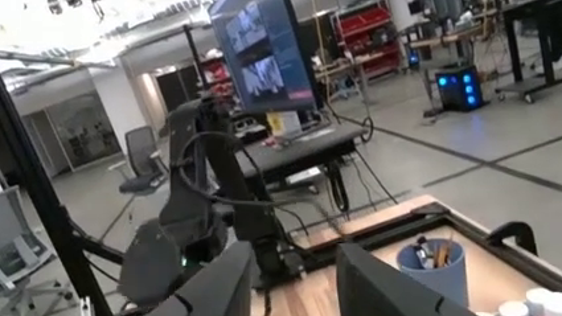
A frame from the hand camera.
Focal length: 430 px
From where the picture was taken, the point at [552, 7] is about 15 ft away.
The point at [385, 245] and the point at [489, 106] differ in depth, and the closer of them is the point at [385, 245].
Seen from the camera, the point at [279, 296] lies at a depth of 3 ft.
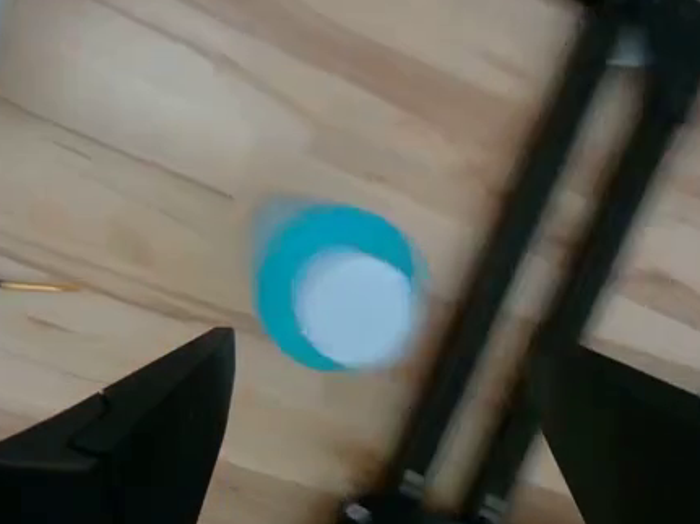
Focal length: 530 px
From where the picture was taken, the point at [507, 41] is about 1 ft away.
The point at [174, 359] and the point at [239, 375] differ in depth, and the closer of them is the point at [174, 359].
Seen from the camera, the point at [600, 239] lies at a depth of 1 ft.
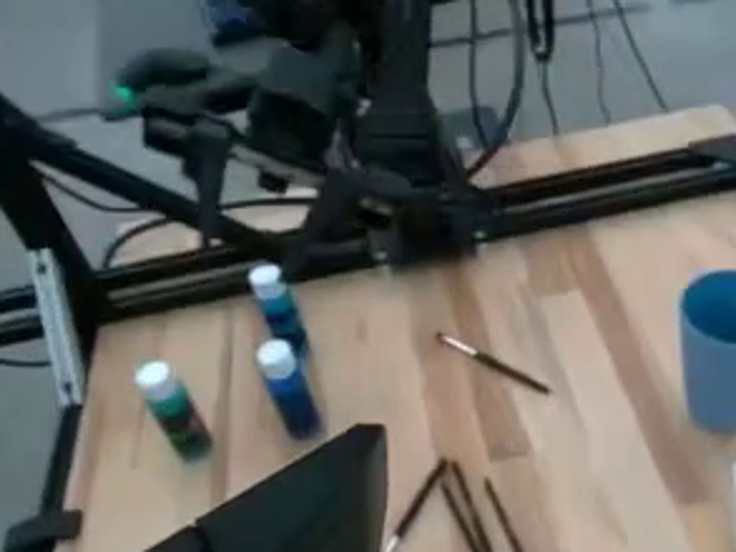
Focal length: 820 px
From where the picture was taken, the point at [443, 332] is about 3 ft away.
The point at [523, 485] and the point at [79, 477] differ in depth, and the closer of them is the point at [523, 485].
Seen from the camera, the point at [491, 475] lies at a depth of 2 ft.
